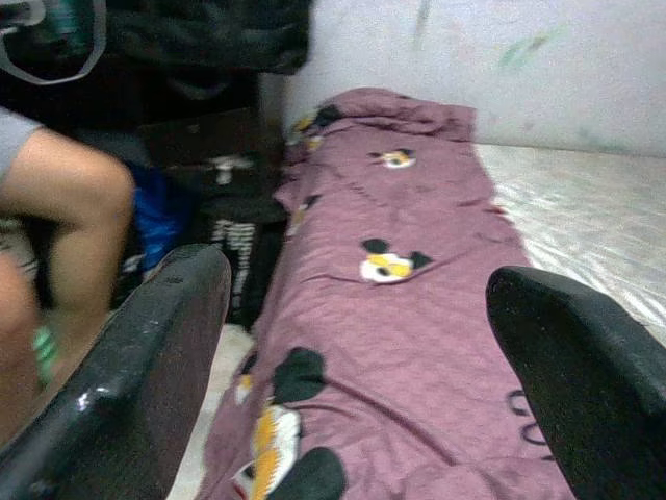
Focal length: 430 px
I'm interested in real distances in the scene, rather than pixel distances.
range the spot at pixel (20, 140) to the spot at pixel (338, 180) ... 61.4 cm
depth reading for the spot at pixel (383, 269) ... 75.5 cm
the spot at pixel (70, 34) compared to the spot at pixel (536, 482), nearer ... the spot at pixel (536, 482)
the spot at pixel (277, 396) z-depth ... 54.7 cm
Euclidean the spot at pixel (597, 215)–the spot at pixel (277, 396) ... 89.0 cm
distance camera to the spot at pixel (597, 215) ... 101.6 cm
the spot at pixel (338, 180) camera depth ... 100.9 cm
